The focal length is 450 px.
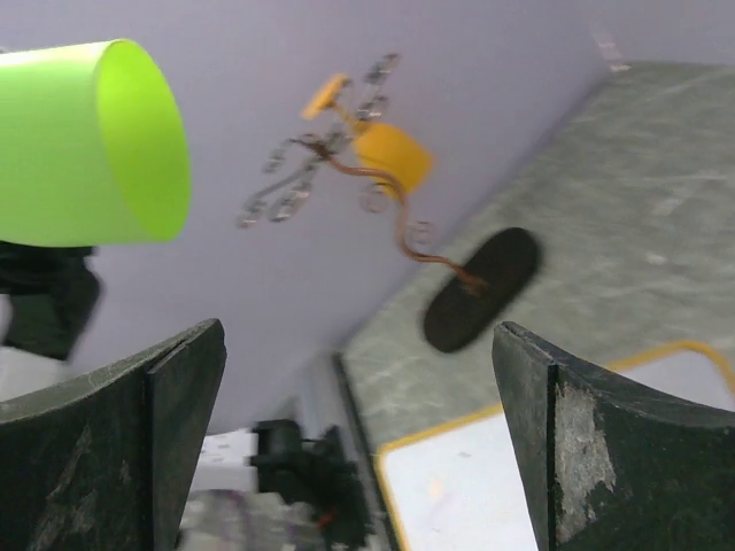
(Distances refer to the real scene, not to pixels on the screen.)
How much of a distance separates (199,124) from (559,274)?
546 mm

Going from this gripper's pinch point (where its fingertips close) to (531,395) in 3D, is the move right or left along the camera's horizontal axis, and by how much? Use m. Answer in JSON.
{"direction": "right", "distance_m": 0.043}

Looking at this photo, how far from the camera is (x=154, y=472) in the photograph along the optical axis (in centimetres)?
9.8

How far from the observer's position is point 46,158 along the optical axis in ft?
0.525

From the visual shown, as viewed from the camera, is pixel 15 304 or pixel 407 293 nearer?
pixel 15 304

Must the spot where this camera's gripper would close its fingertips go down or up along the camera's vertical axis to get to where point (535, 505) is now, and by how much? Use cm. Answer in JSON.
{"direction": "down", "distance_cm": 4.2}

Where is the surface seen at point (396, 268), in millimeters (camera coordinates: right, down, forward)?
(39, -8, 848)

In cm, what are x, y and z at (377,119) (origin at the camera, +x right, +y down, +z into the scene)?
(0.2, -24.1, 71.3)

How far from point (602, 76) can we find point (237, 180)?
0.647 metres

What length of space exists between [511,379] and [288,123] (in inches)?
24.83

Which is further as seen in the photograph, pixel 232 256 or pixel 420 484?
pixel 232 256

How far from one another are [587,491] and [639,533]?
0.012 meters

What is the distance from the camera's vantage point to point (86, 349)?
0.760m

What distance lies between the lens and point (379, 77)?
0.685 meters

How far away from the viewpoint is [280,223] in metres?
0.749

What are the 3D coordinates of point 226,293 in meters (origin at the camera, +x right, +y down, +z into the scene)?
(-0.258, 0.036, 0.781)

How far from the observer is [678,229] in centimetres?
51.8

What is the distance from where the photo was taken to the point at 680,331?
0.450 meters

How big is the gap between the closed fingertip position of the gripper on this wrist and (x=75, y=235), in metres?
0.127

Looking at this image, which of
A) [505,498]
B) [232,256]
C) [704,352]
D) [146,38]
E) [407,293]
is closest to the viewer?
[704,352]

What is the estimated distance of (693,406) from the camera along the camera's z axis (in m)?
0.076

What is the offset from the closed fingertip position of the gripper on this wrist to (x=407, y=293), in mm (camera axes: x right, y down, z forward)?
(59, 21, 666)

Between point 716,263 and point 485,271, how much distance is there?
0.927 feet

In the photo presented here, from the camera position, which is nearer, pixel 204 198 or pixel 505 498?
pixel 505 498

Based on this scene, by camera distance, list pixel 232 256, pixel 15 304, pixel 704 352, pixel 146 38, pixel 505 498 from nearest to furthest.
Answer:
pixel 704 352
pixel 505 498
pixel 15 304
pixel 146 38
pixel 232 256

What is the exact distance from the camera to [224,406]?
89.2cm

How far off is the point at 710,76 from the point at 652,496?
758 mm
